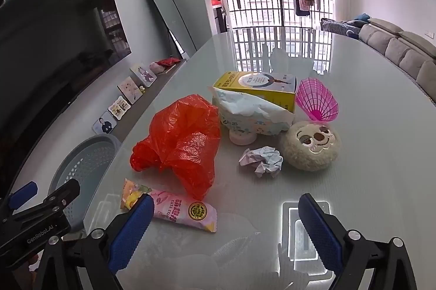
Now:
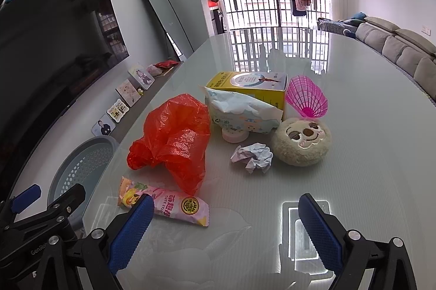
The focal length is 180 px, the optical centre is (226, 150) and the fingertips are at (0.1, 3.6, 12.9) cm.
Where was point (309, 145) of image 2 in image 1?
[320, 150]
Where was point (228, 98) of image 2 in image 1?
[237, 99]
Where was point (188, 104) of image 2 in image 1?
[198, 106]
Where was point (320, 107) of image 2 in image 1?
[329, 110]
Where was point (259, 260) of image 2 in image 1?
[267, 267]
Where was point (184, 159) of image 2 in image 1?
[195, 164]
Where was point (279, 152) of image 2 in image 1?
[290, 156]
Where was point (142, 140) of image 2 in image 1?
[147, 141]
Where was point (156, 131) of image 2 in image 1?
[164, 134]
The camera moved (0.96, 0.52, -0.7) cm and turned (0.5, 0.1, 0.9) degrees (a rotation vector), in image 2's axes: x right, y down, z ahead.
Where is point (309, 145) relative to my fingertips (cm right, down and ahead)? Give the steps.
In image 1: (320, 150)
Lens distortion: too large to triangulate
Estimated depth ≈ 18.5 cm
Right of the camera ≈ 9.3 cm
Down from the camera ≈ -0.5 cm
Offset = (right, down, depth) − fingertips = (9.3, -0.5, 18.5) − (0.1, 3.6, 12.9) = (9.2, -4.1, 5.6) cm
Would closing now pinch that exact spot? no
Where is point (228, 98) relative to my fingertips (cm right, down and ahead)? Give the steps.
In image 1: (237, 99)
Lens distortion: small
With the camera's turn undone = (237, 99) rotated by (-0.5, -0.1, -0.9) degrees = (236, 101)
Shift in x = 236 − 228 = 8 px, too small to triangulate
Estimated depth ≈ 22.1 cm
Right of the camera = (x − centre x) × depth ÷ focal length = (228 − 226) × 22.1 ÷ 180 = 0.2 cm
Down from the camera = (y − centre y) × depth ÷ focal length = (98 − 150) × 22.1 ÷ 180 = -6.4 cm
Offset = (right, down, depth) − fingertips = (0.2, -6.4, 22.1) − (0.1, 3.6, 12.9) = (0.1, -10.0, 9.2) cm
Would closing now pinch that exact spot? no
